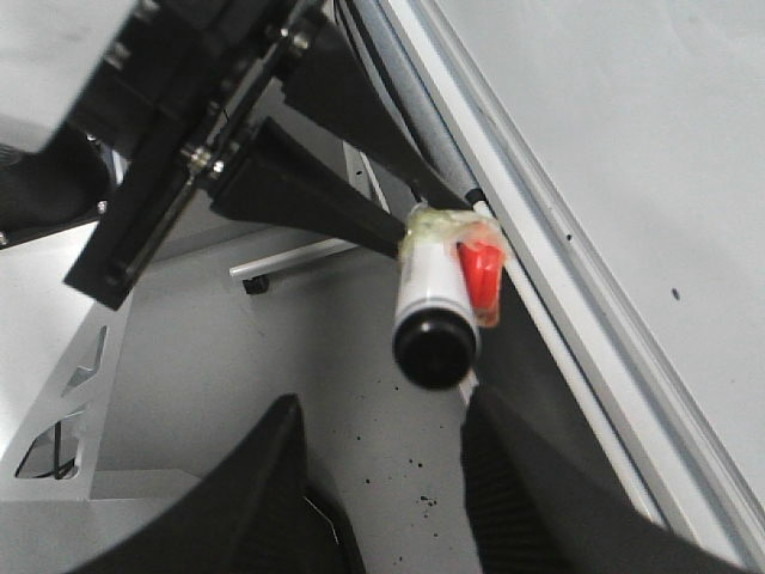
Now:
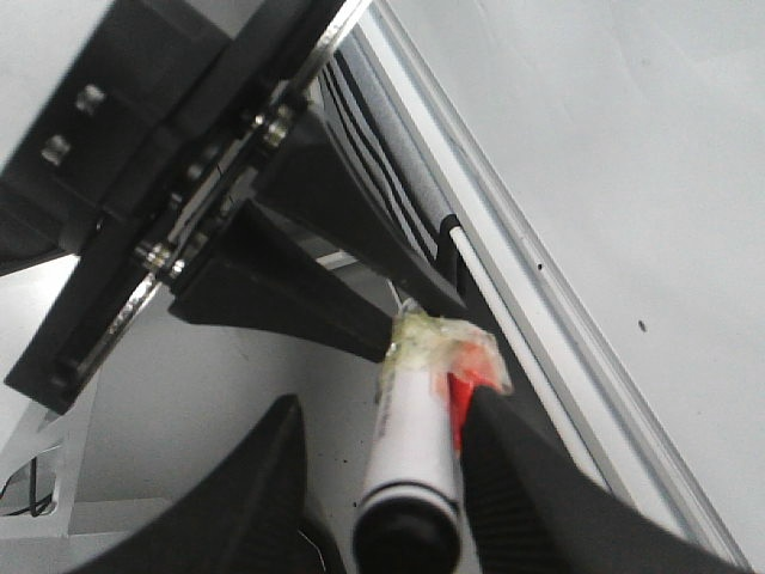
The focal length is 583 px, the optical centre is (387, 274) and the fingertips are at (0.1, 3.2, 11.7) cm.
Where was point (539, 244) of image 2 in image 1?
[570, 215]
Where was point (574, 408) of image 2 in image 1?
[597, 378]
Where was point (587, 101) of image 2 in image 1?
[627, 61]
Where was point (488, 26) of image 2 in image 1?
out of view
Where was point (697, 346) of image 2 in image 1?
[734, 313]
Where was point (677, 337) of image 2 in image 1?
[713, 305]
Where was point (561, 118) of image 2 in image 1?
[598, 82]
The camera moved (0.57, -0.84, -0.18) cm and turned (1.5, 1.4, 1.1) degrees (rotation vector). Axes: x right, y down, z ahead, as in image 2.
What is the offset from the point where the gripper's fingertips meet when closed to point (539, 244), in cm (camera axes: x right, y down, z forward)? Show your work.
Same point in image 1: (570, 215)
Lens distortion: small
Corrected for the turn = (570, 215) rotated by (-1.5, -1.4, -1.1) degrees = (553, 227)
Shift in y = 227 − 244 = -17 px
Pixels from centre = 227 − 274 = -47 px
Depth = (focal length × move down − pixels from centre × move ahead) ÷ shift = (583 × (-0.84) − (-47) × (-0.18)) ÷ (-17) = (-489.72 − 8.46) ÷ (-17) = -498.18 ÷ (-17) = 29.3 cm
Right of the camera = (x − centre x) × depth ÷ focal length = (539 − 387) × 29.3 ÷ 583 = 7.6 cm
Down from the camera = (y − centre y) × depth ÷ focal length = (244 − 274) × 29.3 ÷ 583 = -1.5 cm
From the fingertips = (right, down, depth) − fingertips = (7.6, -1.5, 29.3) − (0.1, 3.2, 11.7) = (7.5, -4.7, 17.6) cm
Between the fingers? no
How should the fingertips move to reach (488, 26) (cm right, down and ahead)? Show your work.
Same point in image 1: out of view, so can't triangulate
Estimated depth ≈ 28.0 cm
Right of the camera = (x − centre x) × depth ÷ focal length = (488 − 387) × 28.0 ÷ 583 = 4.9 cm
Down from the camera = (y − centre y) × depth ÷ focal length = (26 − 274) × 28.0 ÷ 583 = -11.9 cm
From the fingertips = (right, down, depth) − fingertips = (4.9, -11.9, 28.0) − (0.1, 3.2, 11.7) = (4.8, -15.1, 16.3) cm
Between the fingers? no
